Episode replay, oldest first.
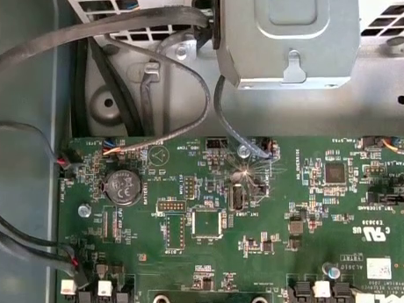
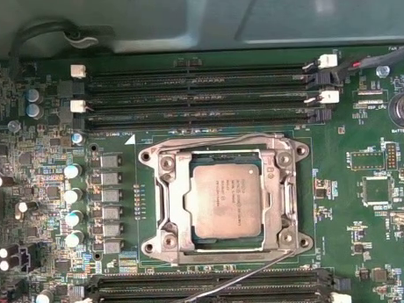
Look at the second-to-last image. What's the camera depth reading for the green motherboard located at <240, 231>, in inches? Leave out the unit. 7.9
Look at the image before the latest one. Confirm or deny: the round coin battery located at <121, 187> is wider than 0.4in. yes
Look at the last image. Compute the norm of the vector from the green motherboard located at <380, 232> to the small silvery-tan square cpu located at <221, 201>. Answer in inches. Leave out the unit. 3.9
